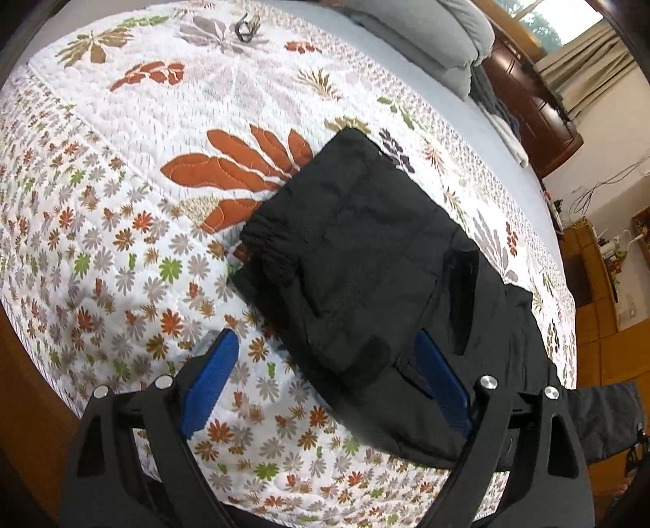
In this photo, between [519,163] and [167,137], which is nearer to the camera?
[167,137]

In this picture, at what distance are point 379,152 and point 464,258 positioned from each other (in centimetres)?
10.9

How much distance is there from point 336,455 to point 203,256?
0.148m

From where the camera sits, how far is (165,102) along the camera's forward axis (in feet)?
0.471

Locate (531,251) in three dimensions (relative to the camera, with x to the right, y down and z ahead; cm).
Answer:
(56.2, -4.2, 51.1)

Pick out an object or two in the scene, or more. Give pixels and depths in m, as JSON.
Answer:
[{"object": "black pants", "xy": [366, 264], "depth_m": 0.139}, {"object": "floral quilt", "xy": [122, 223], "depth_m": 0.107}]

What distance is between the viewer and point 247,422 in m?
0.111

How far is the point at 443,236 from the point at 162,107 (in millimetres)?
258

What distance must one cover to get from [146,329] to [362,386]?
11.8cm

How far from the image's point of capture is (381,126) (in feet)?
1.074

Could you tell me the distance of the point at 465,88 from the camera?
77.1 centimetres

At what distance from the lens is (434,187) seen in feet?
1.093

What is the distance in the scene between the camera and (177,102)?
0.494 ft

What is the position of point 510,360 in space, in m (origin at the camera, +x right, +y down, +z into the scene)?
(0.220, 0.112, 0.223)

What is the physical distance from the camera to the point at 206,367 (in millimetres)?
80

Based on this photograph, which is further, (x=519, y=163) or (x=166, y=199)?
(x=519, y=163)

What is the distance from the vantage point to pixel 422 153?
1.237 ft

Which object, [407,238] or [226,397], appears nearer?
[226,397]
